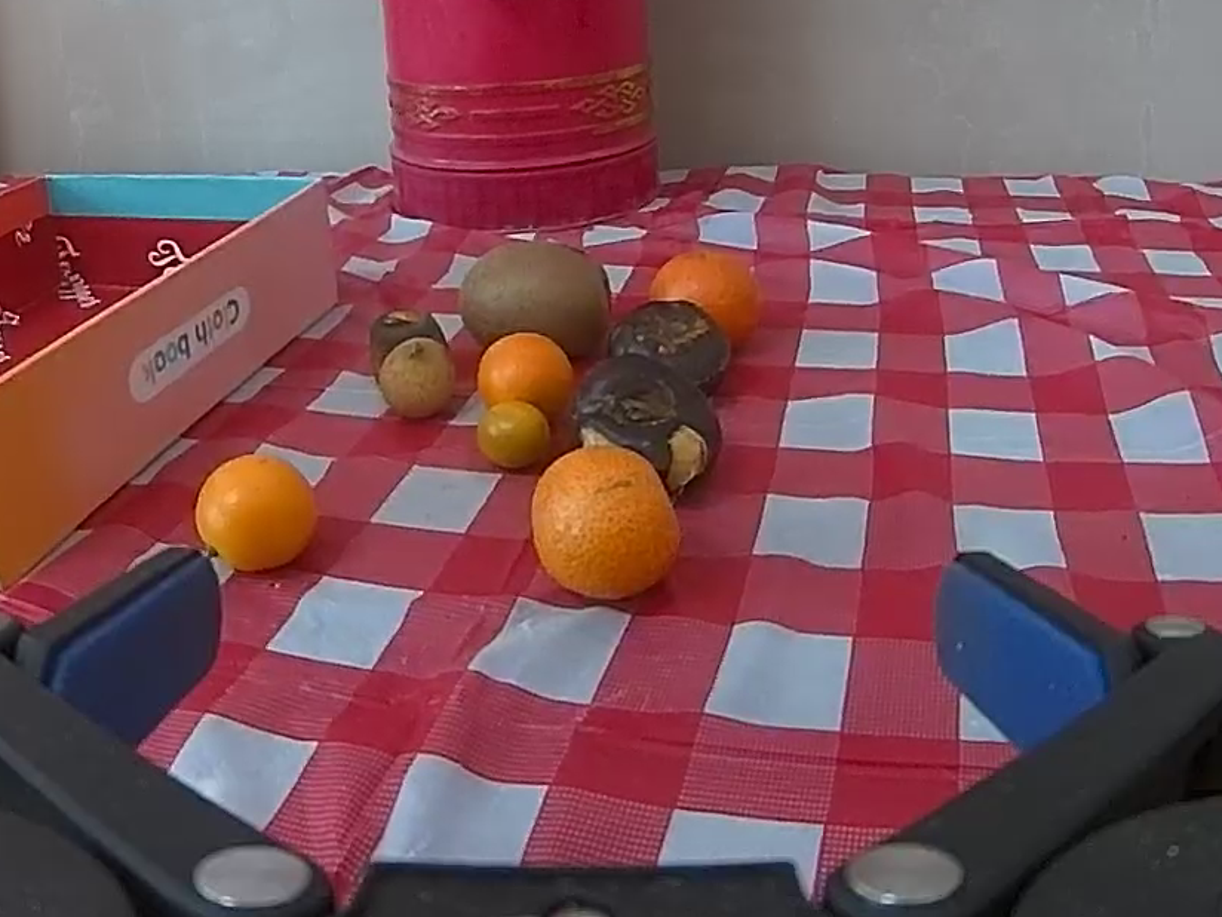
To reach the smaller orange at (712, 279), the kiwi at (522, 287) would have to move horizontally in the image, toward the right.
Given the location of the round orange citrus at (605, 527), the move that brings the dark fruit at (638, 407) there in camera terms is 11 millimetres to the left, 22 millimetres down and 62 millimetres back.
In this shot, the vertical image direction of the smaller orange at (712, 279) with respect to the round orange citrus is up.
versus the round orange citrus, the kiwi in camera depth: farther
